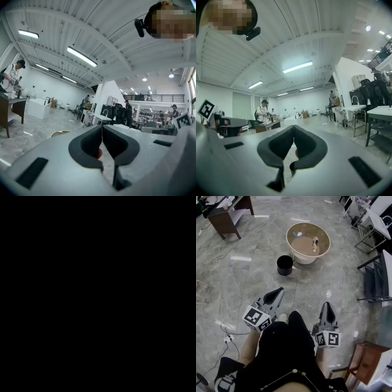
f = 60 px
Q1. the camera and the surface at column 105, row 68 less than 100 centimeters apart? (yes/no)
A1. no

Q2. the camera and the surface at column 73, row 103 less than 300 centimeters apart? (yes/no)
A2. no

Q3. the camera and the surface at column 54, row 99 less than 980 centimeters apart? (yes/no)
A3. yes

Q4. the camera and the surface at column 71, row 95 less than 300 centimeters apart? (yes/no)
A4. no

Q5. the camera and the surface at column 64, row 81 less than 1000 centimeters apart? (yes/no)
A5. yes

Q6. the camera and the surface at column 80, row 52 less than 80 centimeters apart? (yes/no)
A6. no

